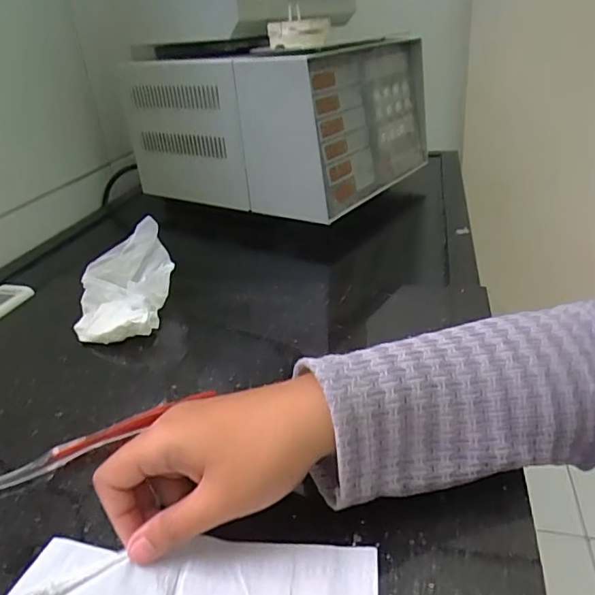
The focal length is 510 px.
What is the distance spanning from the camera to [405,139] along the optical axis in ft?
2.692

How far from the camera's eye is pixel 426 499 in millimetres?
282

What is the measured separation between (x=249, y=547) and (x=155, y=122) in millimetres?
641

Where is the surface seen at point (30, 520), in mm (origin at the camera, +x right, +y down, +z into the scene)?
(-152, 127, 293)

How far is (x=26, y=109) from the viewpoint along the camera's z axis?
82.3 cm

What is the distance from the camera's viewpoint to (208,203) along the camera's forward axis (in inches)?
30.15

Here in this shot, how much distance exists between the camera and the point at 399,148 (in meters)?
0.807

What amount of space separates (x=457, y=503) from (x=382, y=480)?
0.048 meters

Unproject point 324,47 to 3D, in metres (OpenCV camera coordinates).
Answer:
(0.032, -0.294, 0.606)

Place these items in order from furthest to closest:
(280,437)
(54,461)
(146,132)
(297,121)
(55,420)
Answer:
(146,132) → (297,121) → (55,420) → (54,461) → (280,437)

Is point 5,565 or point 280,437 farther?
point 5,565

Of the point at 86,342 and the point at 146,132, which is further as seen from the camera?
the point at 146,132

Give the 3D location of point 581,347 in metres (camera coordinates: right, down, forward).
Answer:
(0.163, 0.029, 0.296)

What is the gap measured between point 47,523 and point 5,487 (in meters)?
0.045

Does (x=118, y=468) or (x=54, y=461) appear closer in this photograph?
(x=118, y=468)

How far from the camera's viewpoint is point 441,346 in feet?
0.936

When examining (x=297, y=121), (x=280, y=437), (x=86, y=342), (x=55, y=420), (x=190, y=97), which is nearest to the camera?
(x=280, y=437)

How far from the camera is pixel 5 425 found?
0.372m

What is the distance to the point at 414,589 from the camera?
241 mm

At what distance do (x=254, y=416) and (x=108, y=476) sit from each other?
0.082m

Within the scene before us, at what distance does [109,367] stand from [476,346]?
292 millimetres

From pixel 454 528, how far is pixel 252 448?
0.117m

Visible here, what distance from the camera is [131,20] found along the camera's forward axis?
2.314 feet
